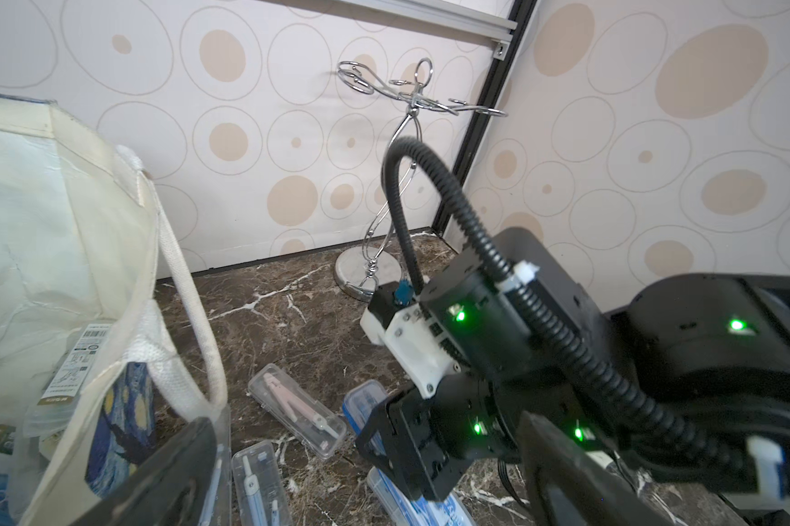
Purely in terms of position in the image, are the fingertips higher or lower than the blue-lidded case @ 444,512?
higher
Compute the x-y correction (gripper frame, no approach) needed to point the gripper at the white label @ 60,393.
0.29 meters to the left, 0.14 meters down
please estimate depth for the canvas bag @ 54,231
0.32 meters
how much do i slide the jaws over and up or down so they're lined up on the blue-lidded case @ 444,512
0.06 meters to the right, 0.20 meters down
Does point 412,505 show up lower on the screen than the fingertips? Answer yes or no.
yes
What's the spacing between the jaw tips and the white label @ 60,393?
0.35 meters
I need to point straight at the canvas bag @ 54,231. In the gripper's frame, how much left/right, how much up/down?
0.32 meters to the left, 0.03 meters down
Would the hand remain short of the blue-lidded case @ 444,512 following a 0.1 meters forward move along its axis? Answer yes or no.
no
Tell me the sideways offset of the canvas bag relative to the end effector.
0.32 meters to the left
